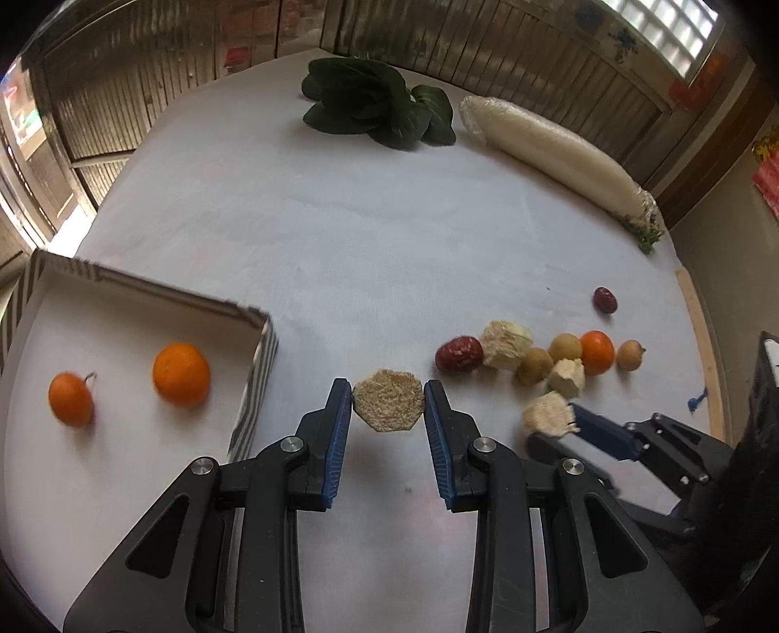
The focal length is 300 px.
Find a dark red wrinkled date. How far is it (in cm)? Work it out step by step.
Pixel: (461, 354)
Opposite edges: (459, 336), (459, 371)
Size in pixels = 371 - 336 = 35 px
True size ≈ 1.9 cm
Distance from the camera = focal length · true size / size in pixels = 300 · 1.9 / 35 = 16.3 cm
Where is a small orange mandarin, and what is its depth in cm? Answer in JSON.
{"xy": [179, 372], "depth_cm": 11.3}
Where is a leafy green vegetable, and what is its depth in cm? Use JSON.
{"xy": [361, 95], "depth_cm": 23.9}
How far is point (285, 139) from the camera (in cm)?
23.3
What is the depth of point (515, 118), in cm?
25.2
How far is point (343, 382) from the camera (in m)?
0.114
